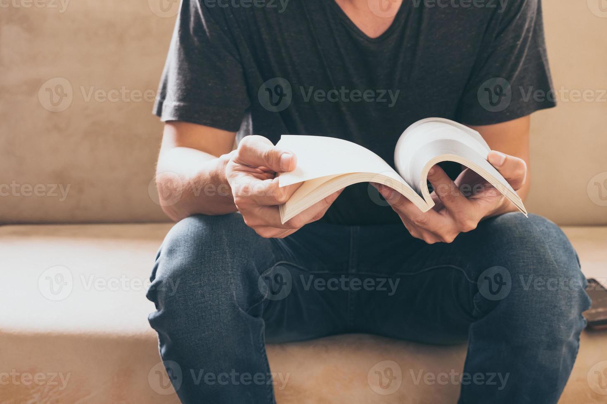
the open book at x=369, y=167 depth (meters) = 0.92
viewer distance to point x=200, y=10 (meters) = 1.21
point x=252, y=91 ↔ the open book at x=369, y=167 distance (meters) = 0.39
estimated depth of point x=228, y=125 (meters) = 1.21
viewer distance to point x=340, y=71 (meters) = 1.25
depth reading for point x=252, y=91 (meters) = 1.26
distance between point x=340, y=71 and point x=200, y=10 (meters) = 0.23
